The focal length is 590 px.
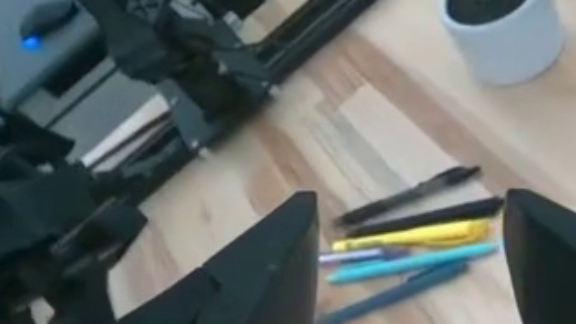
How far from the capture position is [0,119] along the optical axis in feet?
1.524

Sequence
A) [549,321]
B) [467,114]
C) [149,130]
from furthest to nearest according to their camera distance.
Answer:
[149,130]
[467,114]
[549,321]

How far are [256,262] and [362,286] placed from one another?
16.76 inches

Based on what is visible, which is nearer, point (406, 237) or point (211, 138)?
point (406, 237)

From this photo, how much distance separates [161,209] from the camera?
2.298ft

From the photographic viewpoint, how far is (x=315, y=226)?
96 millimetres

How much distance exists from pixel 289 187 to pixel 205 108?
162 mm

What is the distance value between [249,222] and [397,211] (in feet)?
0.537

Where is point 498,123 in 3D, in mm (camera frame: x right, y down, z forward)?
(183, -33, 499)

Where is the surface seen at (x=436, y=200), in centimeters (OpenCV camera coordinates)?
(12.5, 3.2, 49.3)

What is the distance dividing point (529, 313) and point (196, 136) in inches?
24.76

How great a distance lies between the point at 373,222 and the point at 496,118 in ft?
0.463

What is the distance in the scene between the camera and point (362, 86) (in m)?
0.625

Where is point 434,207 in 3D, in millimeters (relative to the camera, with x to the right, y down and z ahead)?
(123, 38, 490)

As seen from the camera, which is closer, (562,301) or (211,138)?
(562,301)

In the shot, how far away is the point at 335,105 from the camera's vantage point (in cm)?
63.5

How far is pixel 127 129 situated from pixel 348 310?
47.2 centimetres

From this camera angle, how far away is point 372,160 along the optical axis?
0.560 meters

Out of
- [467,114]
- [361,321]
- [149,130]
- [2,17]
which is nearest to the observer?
[361,321]

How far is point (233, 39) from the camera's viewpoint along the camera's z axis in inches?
30.17

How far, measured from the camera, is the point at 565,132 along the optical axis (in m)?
0.456

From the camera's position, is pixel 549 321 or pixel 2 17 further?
pixel 2 17

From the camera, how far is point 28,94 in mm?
967
